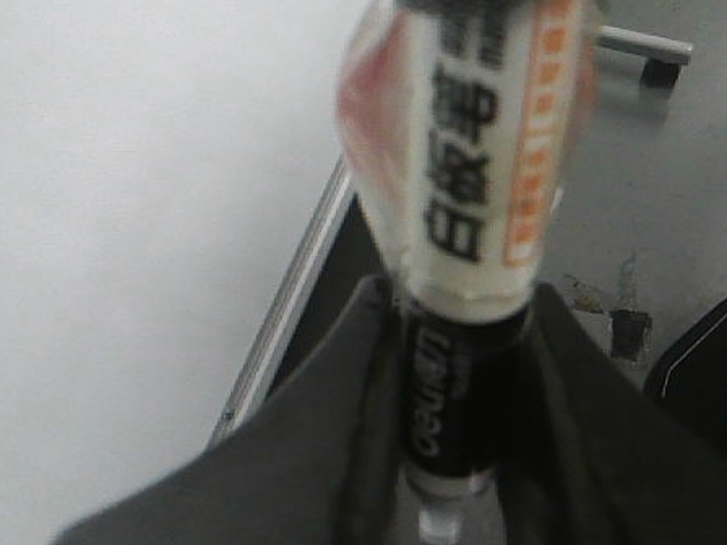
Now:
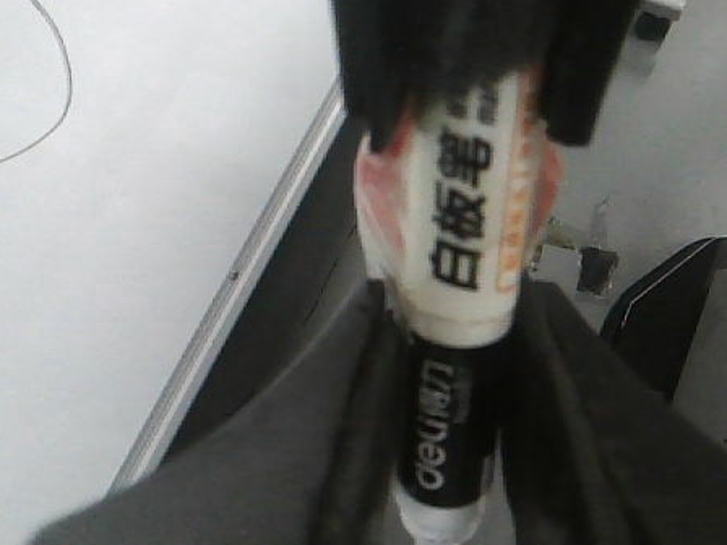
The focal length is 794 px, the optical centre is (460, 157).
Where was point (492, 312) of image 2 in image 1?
moved
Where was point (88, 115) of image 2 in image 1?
[47, 256]
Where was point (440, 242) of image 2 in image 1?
moved
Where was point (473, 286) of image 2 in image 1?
moved
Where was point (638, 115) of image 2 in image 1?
[657, 165]
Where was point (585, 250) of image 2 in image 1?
[614, 313]
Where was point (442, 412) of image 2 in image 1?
moved
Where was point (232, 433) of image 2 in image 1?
on the gripper
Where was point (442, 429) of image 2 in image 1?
moved
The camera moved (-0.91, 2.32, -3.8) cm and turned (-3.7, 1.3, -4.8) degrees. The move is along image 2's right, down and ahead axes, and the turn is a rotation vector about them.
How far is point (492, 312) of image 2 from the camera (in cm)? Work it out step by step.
Same point in image 1: it moved, so can't triangulate
Estimated depth ≈ 10.1 cm
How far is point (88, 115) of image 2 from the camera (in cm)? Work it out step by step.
Same point in image 1: (47, 256)
Lens distortion: small
Corrected for the turn = (47, 256) rotated by (3.7, -1.3, 4.8) degrees = (21, 169)
Disparity in x = 21 - 88 = -67 px
Pixels from centre = 21 - 460 = -439 px
Depth = (focal length · move right - pixels from centre · move ahead) / disparity = (794 · (-0.91) - (-439) · (-3.8)) / (-67) = (-722.54 - 1668.2) / (-67) = -2390.74 / (-67) = 35.7 cm
